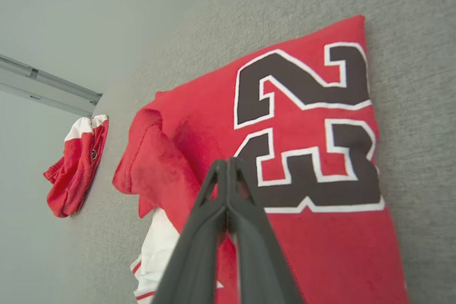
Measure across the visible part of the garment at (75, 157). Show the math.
True span ≈ 18.4 cm
Endpoints: (53, 211), (93, 117)
Span in pixels = sqrt((93 - 53)^2 + (211 - 117)^2) = 102 px
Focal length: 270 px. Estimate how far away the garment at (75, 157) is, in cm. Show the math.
Depth = focal length * true span / span in pixels = 270 * 18.4 / 102 = 48.7 cm
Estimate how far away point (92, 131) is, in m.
0.473
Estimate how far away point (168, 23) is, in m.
0.793
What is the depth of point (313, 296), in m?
0.119
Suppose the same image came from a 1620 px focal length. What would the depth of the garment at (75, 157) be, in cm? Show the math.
Depth = focal length * true span / span in pixels = 1620 * 18.4 / 102 = 292.2 cm
